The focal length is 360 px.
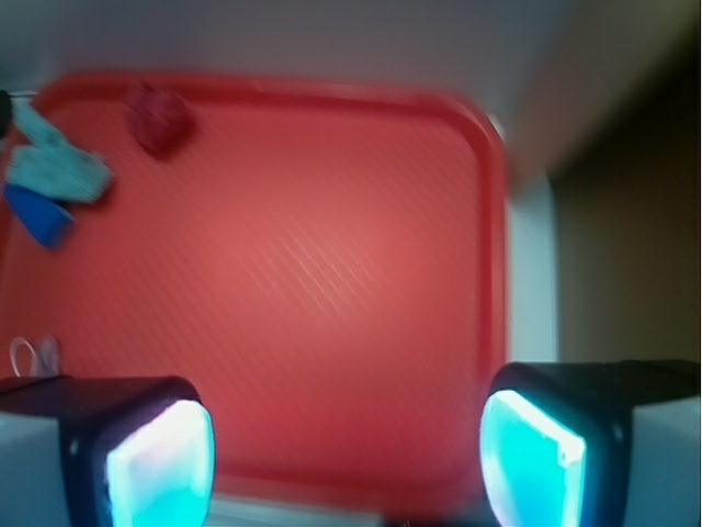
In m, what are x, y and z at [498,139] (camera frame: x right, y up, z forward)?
(0.132, 0.103, 0.283)

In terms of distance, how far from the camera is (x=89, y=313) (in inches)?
10.68

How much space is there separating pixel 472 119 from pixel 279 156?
0.159 metres

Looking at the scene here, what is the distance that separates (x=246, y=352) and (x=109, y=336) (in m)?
0.108

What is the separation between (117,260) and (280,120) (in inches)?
6.79

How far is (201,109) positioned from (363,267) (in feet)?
0.628

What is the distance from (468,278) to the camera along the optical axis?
10.80 inches

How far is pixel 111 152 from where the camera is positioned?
11.58 inches

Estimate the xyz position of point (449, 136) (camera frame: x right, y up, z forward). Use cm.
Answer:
(9.5, 10.8, 29.4)

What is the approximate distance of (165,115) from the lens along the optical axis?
267mm

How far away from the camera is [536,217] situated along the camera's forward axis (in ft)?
0.933

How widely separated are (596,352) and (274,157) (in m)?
0.276

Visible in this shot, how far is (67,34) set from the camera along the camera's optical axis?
0.273 m

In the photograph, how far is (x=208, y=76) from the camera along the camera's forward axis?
29.6 cm

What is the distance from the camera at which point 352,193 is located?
11.26 inches

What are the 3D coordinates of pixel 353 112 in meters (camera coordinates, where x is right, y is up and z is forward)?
(0.017, 0.129, 0.297)

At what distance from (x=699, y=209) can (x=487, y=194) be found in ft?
0.446

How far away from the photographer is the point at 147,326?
0.884ft
